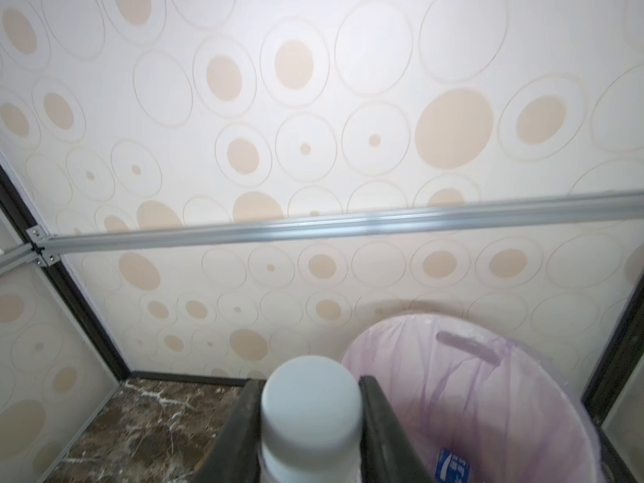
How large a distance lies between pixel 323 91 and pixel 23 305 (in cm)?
79.2

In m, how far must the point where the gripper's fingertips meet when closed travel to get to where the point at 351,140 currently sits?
0.393

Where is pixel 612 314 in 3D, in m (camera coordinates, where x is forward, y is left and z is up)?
(0.508, -0.522, -0.122)

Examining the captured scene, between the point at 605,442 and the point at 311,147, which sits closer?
the point at 311,147

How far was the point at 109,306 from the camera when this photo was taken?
0.711 metres

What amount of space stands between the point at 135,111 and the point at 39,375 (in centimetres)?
63.9

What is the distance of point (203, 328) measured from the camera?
2.292ft

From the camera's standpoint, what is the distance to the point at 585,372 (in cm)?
57.8

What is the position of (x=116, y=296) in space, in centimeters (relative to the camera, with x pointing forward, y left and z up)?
(68.7, 53.8, -13.5)

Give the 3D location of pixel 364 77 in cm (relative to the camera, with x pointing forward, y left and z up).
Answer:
(38.6, -6.0, 21.9)

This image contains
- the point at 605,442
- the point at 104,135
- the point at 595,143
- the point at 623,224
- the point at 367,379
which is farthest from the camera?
the point at 605,442

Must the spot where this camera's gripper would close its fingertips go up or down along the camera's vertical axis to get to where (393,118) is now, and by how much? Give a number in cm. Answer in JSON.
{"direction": "up", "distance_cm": 22.2}

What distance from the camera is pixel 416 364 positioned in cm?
48.0

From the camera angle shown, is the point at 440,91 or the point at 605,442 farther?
the point at 605,442

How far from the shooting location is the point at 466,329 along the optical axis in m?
0.417

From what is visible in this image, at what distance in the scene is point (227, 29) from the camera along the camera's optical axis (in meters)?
0.380

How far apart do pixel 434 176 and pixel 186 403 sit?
2.503 feet

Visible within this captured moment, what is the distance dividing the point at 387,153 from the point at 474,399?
0.397m

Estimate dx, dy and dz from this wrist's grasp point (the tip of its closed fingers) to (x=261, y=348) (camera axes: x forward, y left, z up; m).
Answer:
(0.610, 0.156, -0.213)

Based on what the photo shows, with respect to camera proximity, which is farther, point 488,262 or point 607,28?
point 488,262

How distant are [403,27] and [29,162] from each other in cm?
73.9

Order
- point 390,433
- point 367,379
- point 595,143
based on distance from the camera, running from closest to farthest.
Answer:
point 390,433, point 367,379, point 595,143

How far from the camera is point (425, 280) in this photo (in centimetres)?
53.7

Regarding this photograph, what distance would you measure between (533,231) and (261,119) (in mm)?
480

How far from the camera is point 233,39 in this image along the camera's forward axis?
38.4cm

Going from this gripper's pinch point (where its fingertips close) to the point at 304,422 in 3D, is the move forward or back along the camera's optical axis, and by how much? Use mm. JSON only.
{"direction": "back", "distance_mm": 18}

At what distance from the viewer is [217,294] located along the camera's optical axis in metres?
0.638
